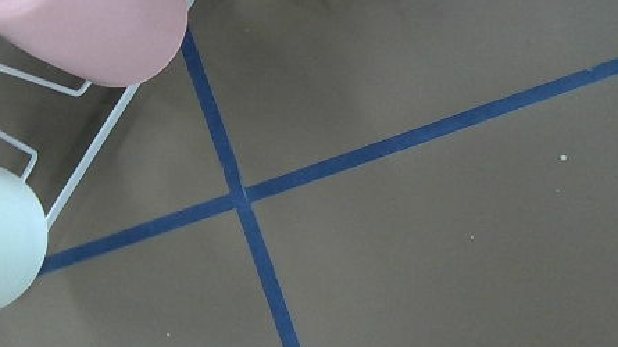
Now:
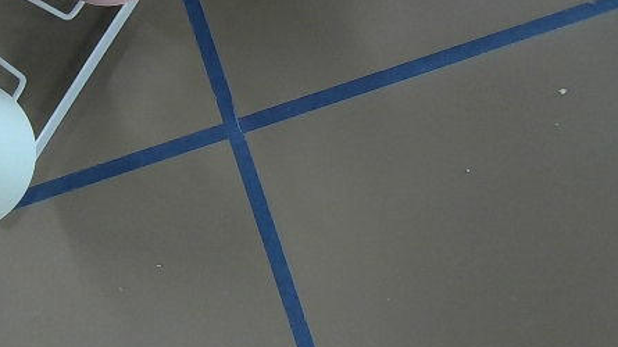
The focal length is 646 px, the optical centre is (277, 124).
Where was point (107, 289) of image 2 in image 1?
out of view
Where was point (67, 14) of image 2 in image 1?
[76, 91]
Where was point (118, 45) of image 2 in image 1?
[127, 118]
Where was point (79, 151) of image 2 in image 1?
[90, 223]
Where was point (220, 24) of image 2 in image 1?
[225, 96]
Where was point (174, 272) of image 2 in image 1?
[183, 342]
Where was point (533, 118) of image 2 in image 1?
[534, 184]
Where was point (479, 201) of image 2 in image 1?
[482, 268]
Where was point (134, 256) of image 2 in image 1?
[144, 326]
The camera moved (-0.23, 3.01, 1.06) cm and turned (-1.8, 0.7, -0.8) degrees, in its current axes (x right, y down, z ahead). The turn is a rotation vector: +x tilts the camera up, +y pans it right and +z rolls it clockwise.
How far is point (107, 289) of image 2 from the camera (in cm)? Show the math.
Match in image 1: out of view, so can't triangulate
Depth by eye ≈ 37.8 cm
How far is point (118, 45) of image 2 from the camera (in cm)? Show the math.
Match in image 1: (127, 118)
Lens distortion: small
With the camera's turn undone = (127, 118) rotated by (1.8, -0.7, 0.8) degrees = (119, 95)
Shift in y = 95 - 45 = 50 px
Pixels from centre = 95 - 124 = -29 px
Depth = (focal length * move down - pixels from centre * move ahead) / shift = (646 * 3.01 - (-29) * 1.06) / 50 = (1944.46 - (-30.74)) / 50 = 1975.2 / 50 = 39.5 cm
